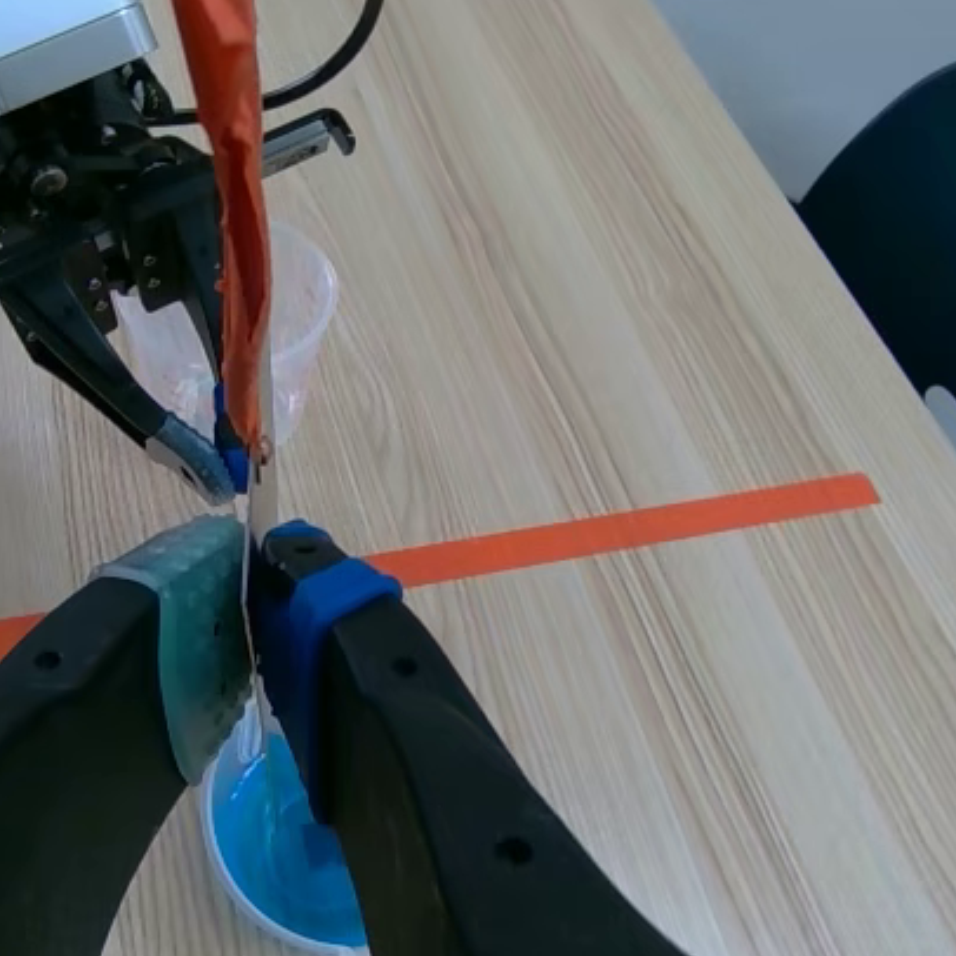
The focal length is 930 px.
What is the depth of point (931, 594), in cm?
45.3
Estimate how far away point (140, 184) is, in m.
0.26
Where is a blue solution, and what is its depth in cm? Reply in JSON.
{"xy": [283, 858], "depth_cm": 35.5}
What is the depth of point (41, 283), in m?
0.26
